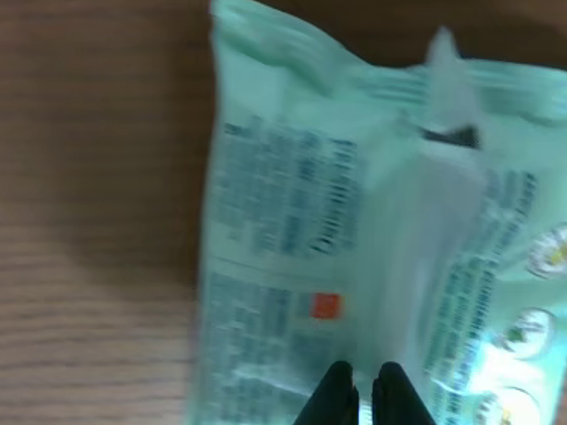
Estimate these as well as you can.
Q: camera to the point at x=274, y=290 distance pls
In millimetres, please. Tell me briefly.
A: From where the picture was taken, the point at x=274, y=290 is about 90 mm away.
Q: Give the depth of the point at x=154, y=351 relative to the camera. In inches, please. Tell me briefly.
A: Along the camera's viewing axis, the point at x=154, y=351 is 4.6 in out.
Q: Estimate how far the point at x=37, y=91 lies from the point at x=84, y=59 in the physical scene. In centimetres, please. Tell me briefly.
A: The point at x=37, y=91 lies at a distance from the point at x=84, y=59 of about 1.1 cm.
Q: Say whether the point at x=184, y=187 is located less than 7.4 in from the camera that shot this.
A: yes
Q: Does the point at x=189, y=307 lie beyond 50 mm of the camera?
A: yes
